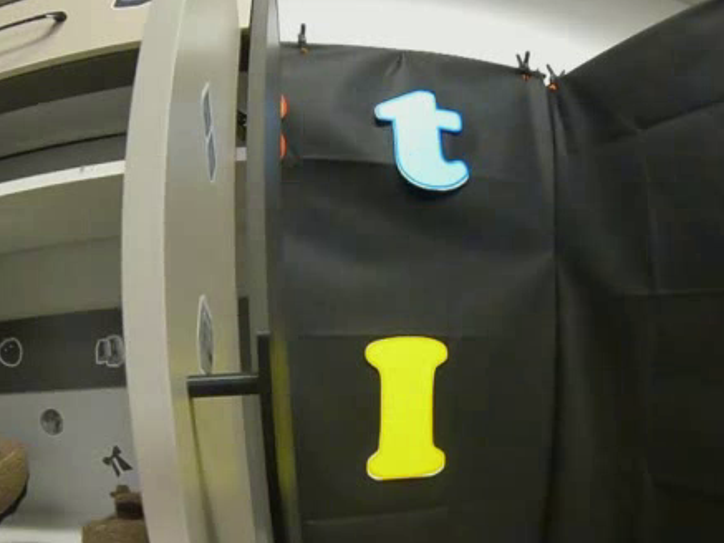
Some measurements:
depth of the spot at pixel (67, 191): 47.3 cm.
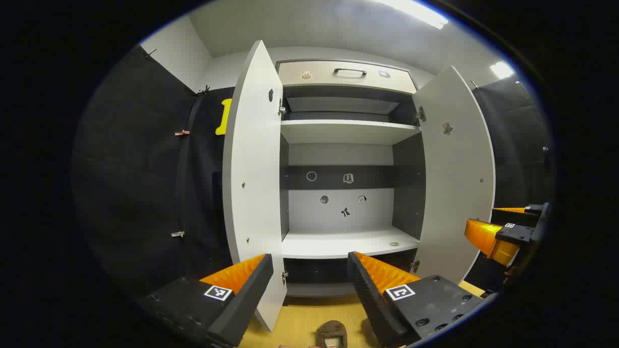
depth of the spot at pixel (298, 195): 72.9 cm.
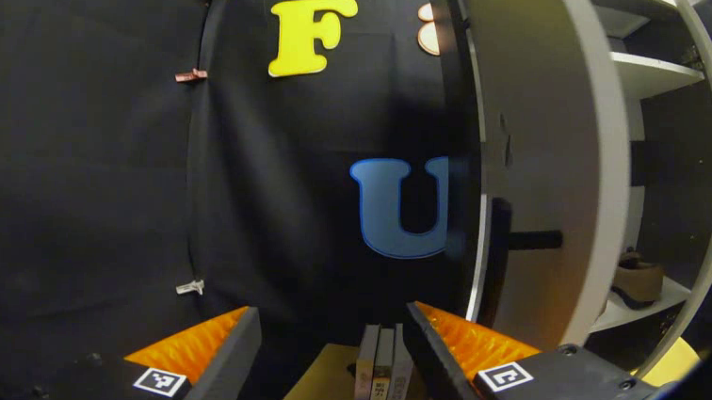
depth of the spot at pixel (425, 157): 82.8 cm.
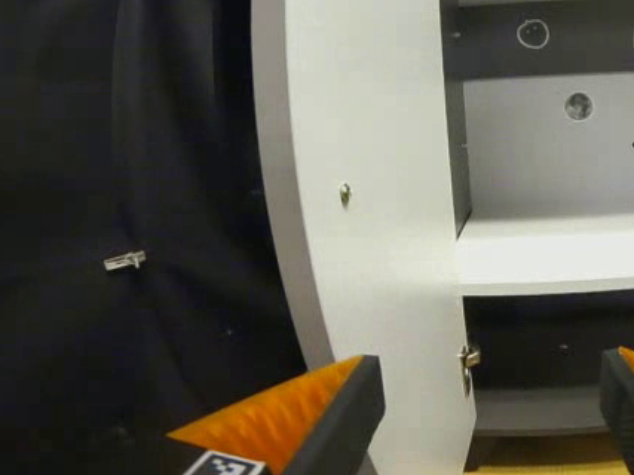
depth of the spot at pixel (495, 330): 64.3 cm.
